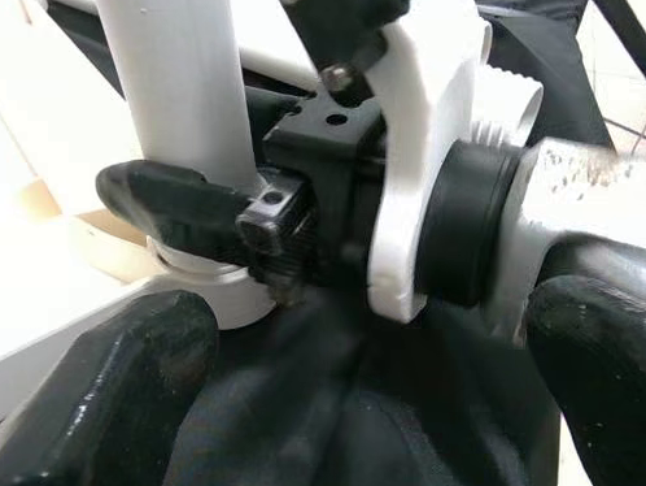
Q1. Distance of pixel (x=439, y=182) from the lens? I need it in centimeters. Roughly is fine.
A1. ~13 centimeters

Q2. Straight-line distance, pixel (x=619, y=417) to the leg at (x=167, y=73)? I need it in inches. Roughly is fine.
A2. ~5 inches

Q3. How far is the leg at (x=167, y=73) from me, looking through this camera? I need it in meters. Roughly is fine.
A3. ~0.14 meters

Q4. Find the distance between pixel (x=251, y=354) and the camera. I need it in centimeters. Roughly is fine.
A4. ~20 centimeters

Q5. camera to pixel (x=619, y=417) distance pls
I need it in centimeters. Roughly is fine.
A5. ~7 centimeters

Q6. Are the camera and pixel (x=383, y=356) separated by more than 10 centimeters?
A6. yes

